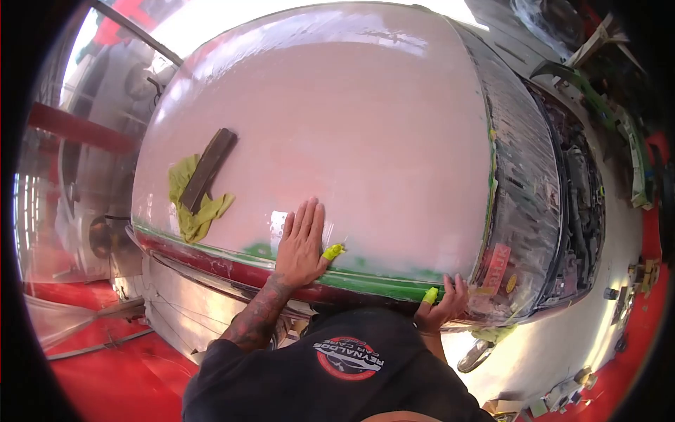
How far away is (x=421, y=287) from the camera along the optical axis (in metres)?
0.429

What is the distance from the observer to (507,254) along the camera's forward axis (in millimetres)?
475

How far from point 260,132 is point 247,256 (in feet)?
0.960

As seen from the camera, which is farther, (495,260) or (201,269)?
(201,269)

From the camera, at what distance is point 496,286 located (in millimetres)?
479

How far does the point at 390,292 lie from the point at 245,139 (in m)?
0.483

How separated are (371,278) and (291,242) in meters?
0.177

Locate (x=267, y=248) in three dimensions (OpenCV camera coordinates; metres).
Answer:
(-0.165, 0.073, 0.448)

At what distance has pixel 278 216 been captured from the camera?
0.442 m

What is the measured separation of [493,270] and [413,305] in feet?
0.831

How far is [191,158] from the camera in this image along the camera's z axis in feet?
1.612

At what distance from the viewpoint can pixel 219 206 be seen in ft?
1.510

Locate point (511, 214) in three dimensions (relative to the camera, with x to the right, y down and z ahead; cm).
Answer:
(46.1, -0.2, 46.6)

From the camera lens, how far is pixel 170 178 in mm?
505

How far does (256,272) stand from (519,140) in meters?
0.865

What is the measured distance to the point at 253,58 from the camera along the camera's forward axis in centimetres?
50.6

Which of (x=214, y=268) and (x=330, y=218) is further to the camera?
(x=214, y=268)

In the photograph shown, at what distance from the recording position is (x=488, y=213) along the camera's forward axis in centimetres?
42.6

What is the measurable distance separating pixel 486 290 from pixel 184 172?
2.926ft

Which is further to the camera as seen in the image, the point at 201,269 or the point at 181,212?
the point at 201,269

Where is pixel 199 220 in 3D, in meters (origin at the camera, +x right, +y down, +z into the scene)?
(-0.367, 0.012, 0.467)
